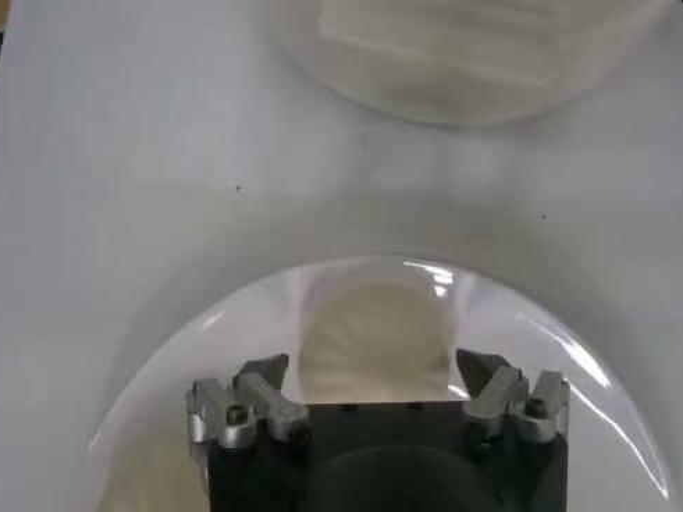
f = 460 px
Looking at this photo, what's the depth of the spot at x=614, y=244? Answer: 27.5 cm
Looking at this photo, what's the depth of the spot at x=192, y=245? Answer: 28.0 cm
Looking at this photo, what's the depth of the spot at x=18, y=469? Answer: 26.0 cm
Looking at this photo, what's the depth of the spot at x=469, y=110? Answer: 28.7 cm
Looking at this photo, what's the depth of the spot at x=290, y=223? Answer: 28.1 cm
